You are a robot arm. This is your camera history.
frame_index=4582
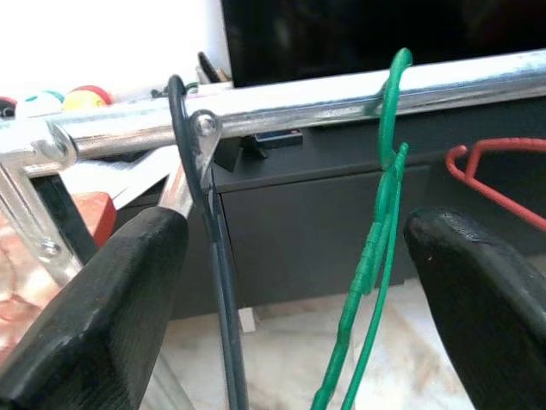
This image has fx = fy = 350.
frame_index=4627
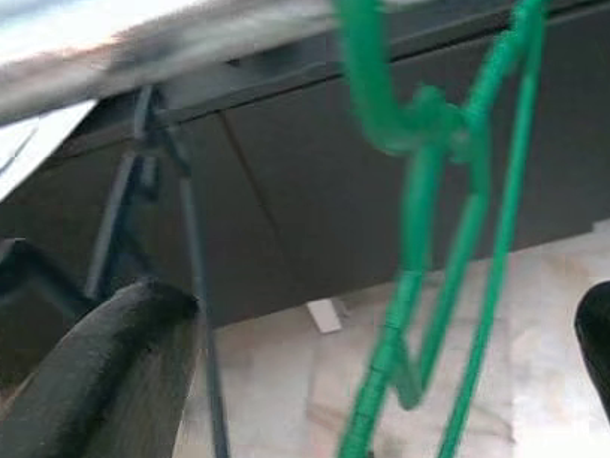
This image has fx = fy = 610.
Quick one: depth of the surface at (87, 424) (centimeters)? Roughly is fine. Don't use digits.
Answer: six centimetres
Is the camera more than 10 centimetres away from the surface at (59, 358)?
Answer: nope
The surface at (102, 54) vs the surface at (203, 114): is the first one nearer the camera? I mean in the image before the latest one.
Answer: nope
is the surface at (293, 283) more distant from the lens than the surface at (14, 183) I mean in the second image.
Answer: yep
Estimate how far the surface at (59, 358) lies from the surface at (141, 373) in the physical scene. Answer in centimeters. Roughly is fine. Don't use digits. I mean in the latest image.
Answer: one centimetre
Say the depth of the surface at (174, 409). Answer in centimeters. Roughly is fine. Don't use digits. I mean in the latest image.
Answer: nine centimetres
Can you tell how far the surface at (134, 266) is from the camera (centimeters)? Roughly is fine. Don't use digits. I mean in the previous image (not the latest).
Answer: seven centimetres
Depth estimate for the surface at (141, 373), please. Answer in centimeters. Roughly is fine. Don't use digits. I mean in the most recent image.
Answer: eight centimetres
